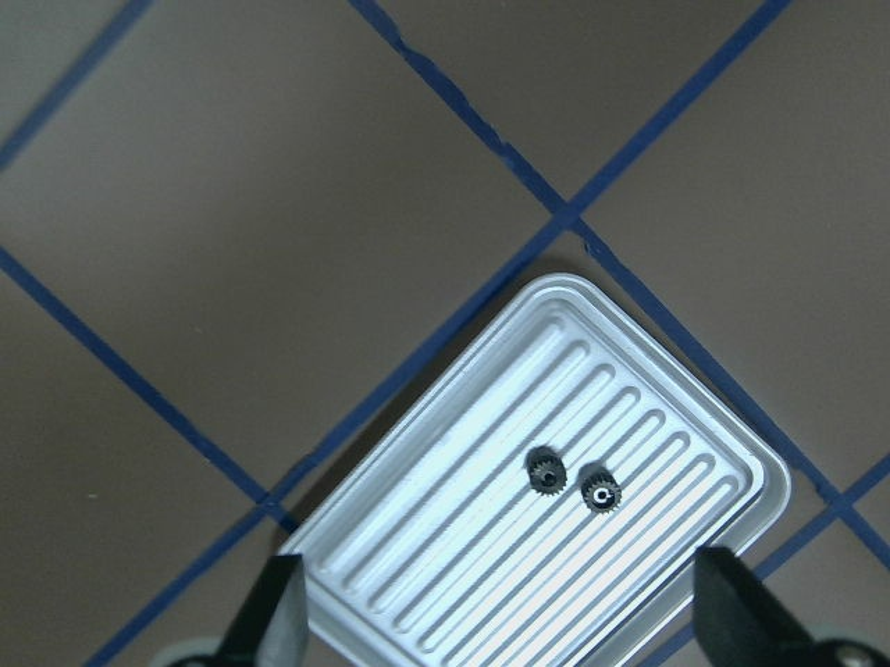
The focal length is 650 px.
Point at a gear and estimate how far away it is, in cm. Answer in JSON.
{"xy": [601, 492], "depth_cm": 37.4}
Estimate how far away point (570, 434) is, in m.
0.371
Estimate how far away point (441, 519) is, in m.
0.380
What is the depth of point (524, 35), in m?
0.338
